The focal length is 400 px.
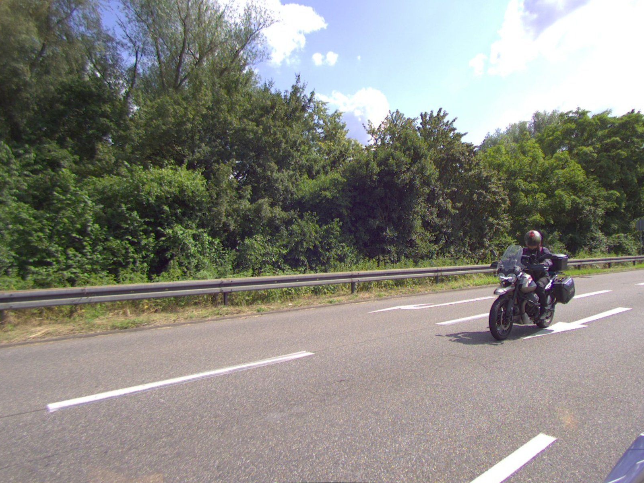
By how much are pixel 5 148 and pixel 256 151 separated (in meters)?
11.4

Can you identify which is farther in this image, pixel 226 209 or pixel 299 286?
pixel 226 209

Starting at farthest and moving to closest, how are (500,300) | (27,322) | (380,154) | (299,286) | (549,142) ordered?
(549,142) → (380,154) → (299,286) → (27,322) → (500,300)

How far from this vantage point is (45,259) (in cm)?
1022

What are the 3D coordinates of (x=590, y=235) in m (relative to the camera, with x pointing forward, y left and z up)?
(30.53, -20.92, 0.43)

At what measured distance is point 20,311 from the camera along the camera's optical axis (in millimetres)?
8026

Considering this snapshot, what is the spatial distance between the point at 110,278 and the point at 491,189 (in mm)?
18401

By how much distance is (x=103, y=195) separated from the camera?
12.6 metres

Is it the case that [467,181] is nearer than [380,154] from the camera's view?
No

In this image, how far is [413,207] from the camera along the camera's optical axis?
17978 millimetres

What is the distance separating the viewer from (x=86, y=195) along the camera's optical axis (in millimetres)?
12596

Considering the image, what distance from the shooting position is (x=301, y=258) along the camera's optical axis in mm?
14648

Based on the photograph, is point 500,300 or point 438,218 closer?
point 500,300

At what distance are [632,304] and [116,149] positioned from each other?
1956 centimetres

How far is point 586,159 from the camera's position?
3413 centimetres

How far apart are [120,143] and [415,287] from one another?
14.3 m

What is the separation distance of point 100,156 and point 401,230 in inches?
481

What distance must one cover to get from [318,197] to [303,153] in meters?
8.07

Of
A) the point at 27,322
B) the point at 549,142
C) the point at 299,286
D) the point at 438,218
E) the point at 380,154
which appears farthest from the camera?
the point at 549,142

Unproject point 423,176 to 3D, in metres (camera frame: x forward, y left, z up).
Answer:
(18.01, -4.62, 2.85)

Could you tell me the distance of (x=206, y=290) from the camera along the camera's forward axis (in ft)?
29.6

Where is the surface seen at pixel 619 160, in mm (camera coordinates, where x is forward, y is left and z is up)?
(37259, -28353, 7397)

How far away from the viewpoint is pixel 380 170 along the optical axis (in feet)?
55.2
